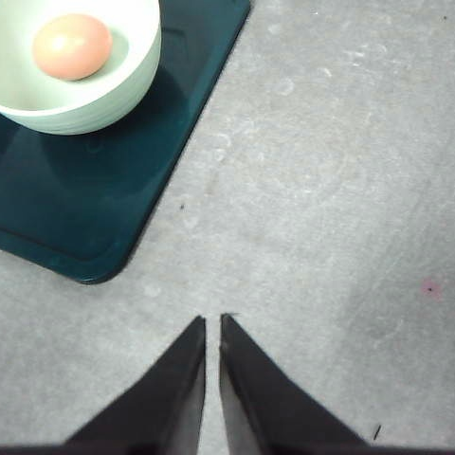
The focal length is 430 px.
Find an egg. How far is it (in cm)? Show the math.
Position in the image: (72, 46)
Endpoints: (32, 47), (111, 47)
Apparent size = 111 - 32 = 79 px
Physical size ~ 5.7 cm
Distance = focal length * physical size / apparent size = 430 * 5.7 / 79 = 31.0 cm
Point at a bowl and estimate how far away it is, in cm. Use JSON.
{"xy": [5, 78], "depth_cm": 29.9}
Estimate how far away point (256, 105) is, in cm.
31.0
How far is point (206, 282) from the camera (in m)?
0.266
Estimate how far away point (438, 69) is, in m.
0.300
